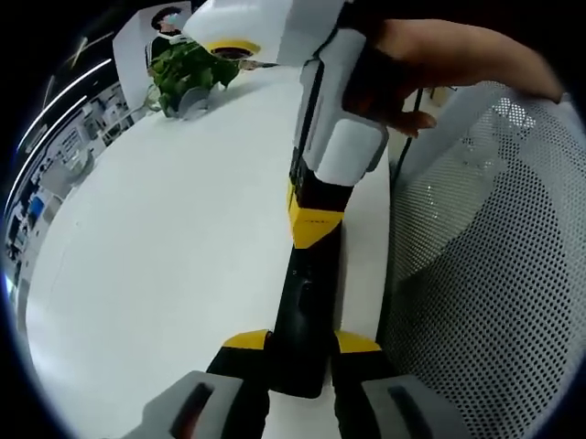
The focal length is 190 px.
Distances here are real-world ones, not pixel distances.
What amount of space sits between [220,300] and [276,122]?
0.318 metres

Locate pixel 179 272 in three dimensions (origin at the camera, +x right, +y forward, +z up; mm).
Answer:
(-117, 153, -35)

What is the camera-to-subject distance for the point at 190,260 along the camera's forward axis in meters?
0.160

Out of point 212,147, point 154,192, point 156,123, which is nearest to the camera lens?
point 154,192

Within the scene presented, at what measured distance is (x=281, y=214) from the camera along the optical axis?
0.186m

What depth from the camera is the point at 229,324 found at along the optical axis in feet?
0.422

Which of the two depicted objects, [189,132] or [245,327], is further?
[189,132]

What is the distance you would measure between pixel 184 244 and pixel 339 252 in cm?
15.1

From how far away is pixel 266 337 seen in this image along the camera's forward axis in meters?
0.095

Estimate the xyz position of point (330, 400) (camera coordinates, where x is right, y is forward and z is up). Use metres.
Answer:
(0.019, 0.095, -0.113)

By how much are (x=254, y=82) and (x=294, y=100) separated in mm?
405

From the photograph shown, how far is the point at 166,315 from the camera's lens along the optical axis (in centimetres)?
12.9

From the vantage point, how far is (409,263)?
0.502ft

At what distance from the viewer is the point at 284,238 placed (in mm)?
171

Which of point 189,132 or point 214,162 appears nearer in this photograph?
point 214,162

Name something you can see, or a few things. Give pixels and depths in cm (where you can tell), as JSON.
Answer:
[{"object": "potted green plant", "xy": [188, 71]}, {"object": "white table", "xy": [165, 238], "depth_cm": 17.5}, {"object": "slim black remote control", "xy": [307, 302], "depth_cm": 11.9}]

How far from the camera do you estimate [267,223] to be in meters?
0.181

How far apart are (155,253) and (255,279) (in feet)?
0.403
